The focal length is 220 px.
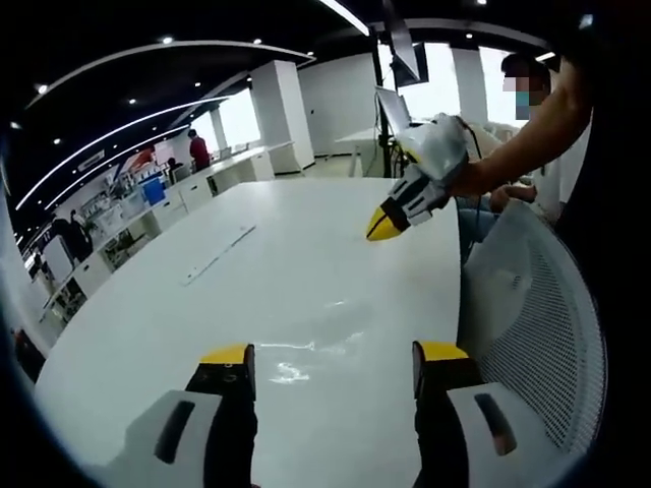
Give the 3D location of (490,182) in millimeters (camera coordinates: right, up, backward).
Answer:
(223, 87, -232)

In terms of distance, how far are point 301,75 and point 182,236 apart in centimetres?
532.7

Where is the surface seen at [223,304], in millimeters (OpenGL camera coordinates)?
(-222, -123, -389)

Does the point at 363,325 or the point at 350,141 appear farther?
the point at 350,141

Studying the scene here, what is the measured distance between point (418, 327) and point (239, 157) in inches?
150.75

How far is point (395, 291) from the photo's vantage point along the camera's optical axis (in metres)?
0.353

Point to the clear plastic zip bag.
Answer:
(305,341)

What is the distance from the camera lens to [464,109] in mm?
3230

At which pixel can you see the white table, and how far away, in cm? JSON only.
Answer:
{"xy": [295, 254], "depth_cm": 49.5}

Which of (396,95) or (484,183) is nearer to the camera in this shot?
(484,183)

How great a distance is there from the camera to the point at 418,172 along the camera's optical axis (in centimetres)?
28.3

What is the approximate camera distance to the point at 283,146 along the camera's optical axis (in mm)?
3821

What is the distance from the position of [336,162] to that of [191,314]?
185.48 inches

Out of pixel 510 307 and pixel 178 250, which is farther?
pixel 178 250

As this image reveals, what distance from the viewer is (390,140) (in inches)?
32.19

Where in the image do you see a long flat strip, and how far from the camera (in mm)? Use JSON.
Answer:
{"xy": [212, 258], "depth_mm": 548}

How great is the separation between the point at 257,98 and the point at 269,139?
108.9 centimetres

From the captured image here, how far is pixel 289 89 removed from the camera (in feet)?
12.288

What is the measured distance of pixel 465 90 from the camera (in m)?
2.970

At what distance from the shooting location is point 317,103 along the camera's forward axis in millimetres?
4377
